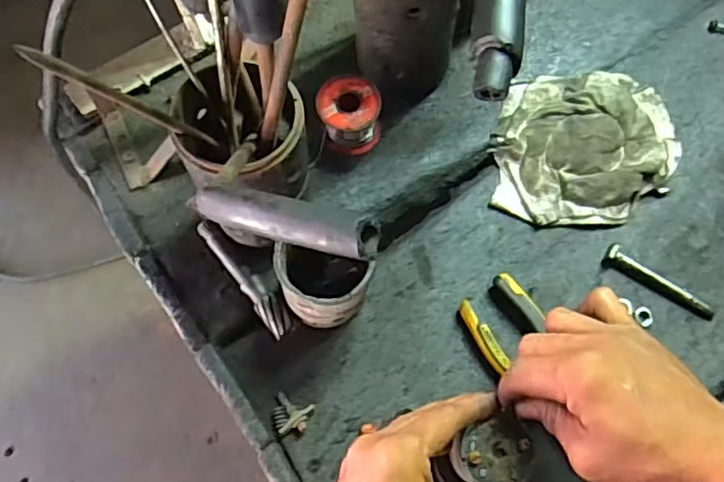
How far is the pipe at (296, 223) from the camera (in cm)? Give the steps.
Edge pixels: (192, 198), (379, 242)
Physical span ≈ 7.7 cm
Apparent span = √((379 - 192)² + (242 - 198)²) = 192 px
Focal length ≈ 610 px
Depth = focal length × physical span / apparent span = 610 × 7.7 / 192 = 24.5 cm
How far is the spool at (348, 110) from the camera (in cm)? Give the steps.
Edge pixels: (349, 75), (349, 155)
Physical span ≈ 7.1 cm
Apparent span = 155 - 75 = 80 px
Depth = focal length × physical span / apparent span = 610 × 7.1 / 80 = 54.1 cm
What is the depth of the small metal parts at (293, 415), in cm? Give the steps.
Edge pixels: (292, 402), (279, 436)
Physical span ≈ 2.7 cm
Apparent span = √((292 - 279)² + (436 - 402)²) = 36 px
Depth = focal length × physical span / apparent span = 610 × 2.7 / 36 = 45.8 cm
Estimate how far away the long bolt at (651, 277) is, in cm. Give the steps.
Edge pixels: (604, 254), (714, 313)
Physical span ≈ 10.8 cm
Apparent span = √((714 - 604)² + (313 - 254)²) = 125 px
Depth = focal length × physical span / apparent span = 610 × 10.8 / 125 = 52.7 cm
